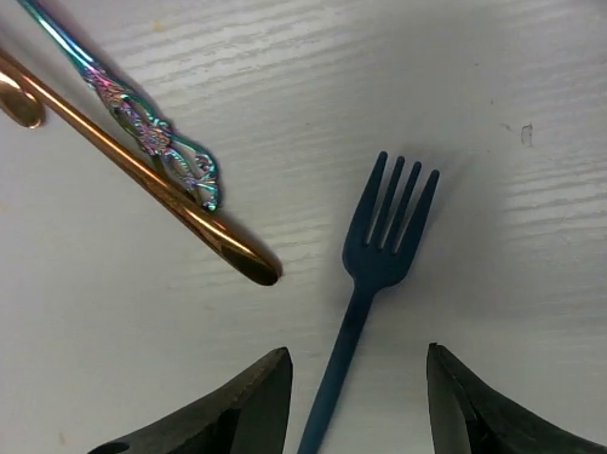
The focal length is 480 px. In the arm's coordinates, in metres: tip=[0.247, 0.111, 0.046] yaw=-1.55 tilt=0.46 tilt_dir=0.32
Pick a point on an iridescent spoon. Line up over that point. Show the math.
Iridescent spoon: pixel (194, 170)
Spot straight below the gripper: (371, 318)
Error right in the picture ≈ -0.056 m
Error up in the picture ≈ 0.052 m
Picture right, in the arm's axes = (cos(yaw), sin(yaw)) = (cos(-1.55), sin(-1.55)) = (0.021, -1.000)
Picture up, in the arm's axes = (-sin(yaw), cos(yaw)) = (1.000, 0.021)
Move = error right * picture right + error up * picture up = -0.056 * (0.021, -1.000) + 0.052 * (1.000, 0.021) = (0.051, 0.057) m
New position = tip + move = (0.247, 0.111) + (0.051, 0.057) = (0.298, 0.168) m
Distance to move = sqrt(0.051^2 + 0.057^2) = 0.076 m
Already lined up (within 0.02 m)? 0.076 >= 0.02, so no
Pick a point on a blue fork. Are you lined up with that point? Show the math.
Blue fork: pixel (377, 259)
Spot straight below the gripper: (371, 318)
Error right in the picture ≈ 0.003 m
Error up in the picture ≈ 0.024 m
Picture right, in the arm's axes = (cos(yaw), sin(yaw)) = (cos(-1.55), sin(-1.55)) = (0.021, -1.000)
Picture up, in the arm's axes = (-sin(yaw), cos(yaw)) = (1.000, 0.021)
Move = error right * picture right + error up * picture up = 0.003 * (0.021, -1.000) + 0.024 * (1.000, 0.021) = (0.024, -0.002) m
New position = tip + move = (0.247, 0.111) + (0.024, -0.002) = (0.271, 0.109) m
Distance to move = sqrt(0.024^2 + (-0.002)^2) = 0.024 m
Lined up (within 0.02 m)? 0.024 >= 0.02, so no
